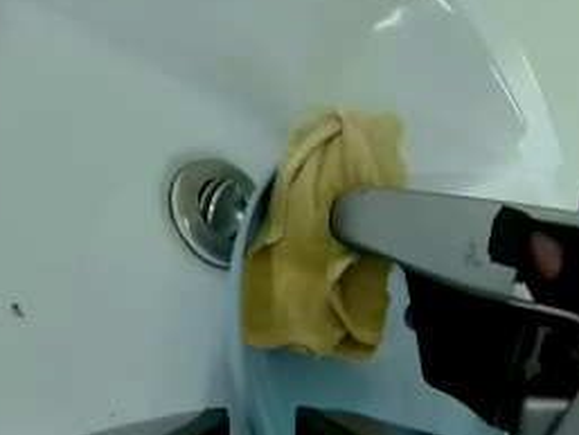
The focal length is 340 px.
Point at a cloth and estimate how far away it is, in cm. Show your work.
Pixel: (314, 294)
Opposite edges: (307, 352), (339, 111)
Span in the image = sqrt((339 - 307)**2 + (352 - 111)**2) = 243 px
Actual span ~ 10.6 cm
Distance from the camera = focal length * actual span / span in the image = 340 * 10.6 / 243 = 14.8 cm
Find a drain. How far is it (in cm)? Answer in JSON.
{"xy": [210, 194], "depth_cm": 16.2}
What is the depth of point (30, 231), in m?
0.105
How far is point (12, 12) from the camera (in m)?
0.116
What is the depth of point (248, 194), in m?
0.178
